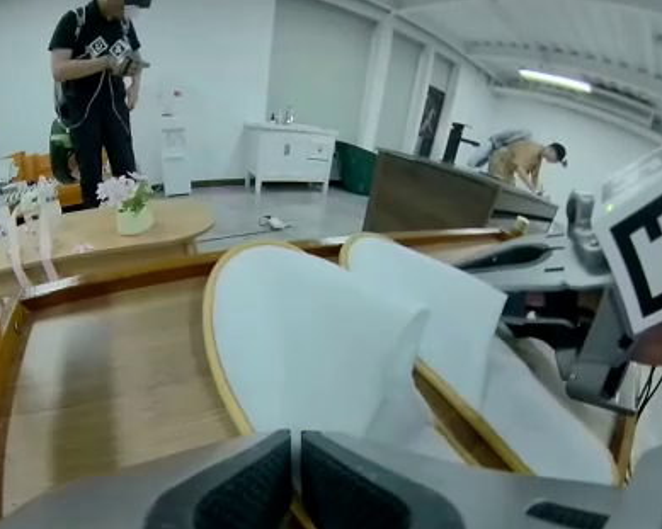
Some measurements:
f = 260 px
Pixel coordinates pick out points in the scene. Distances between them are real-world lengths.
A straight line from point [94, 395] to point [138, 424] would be 0.032 m long.
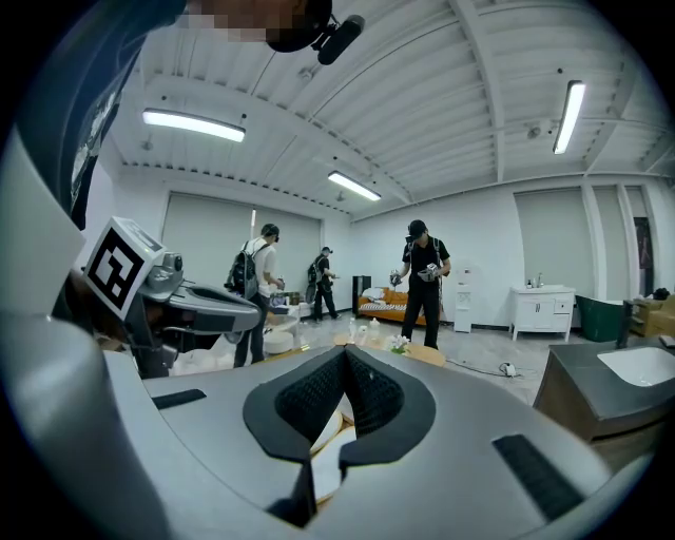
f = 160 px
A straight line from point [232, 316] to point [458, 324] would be 3.257 m long.
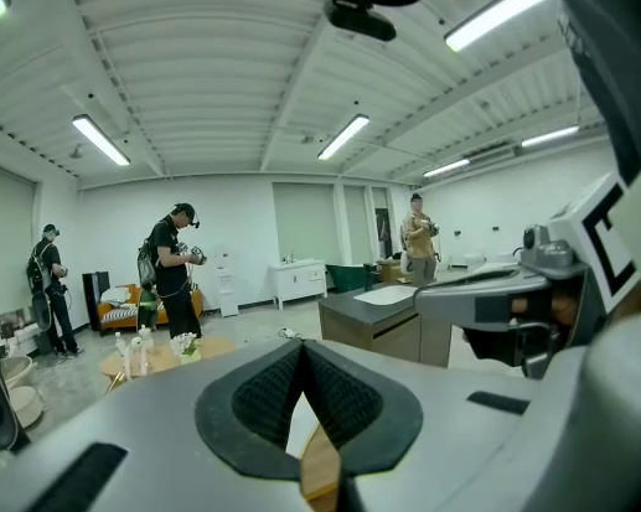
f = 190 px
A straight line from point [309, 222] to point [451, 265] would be 4.381 m long.
